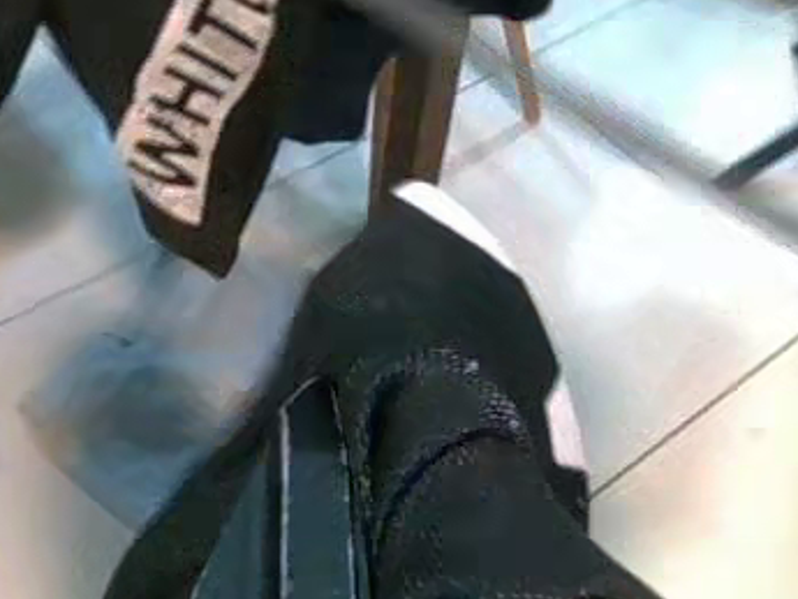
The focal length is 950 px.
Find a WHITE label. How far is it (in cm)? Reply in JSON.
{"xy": [204, 61], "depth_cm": 48.4}
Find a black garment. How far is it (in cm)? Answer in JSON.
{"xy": [456, 521], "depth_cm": 7.6}
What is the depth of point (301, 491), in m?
0.083
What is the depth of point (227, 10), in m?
0.473
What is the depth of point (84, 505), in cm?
89.9
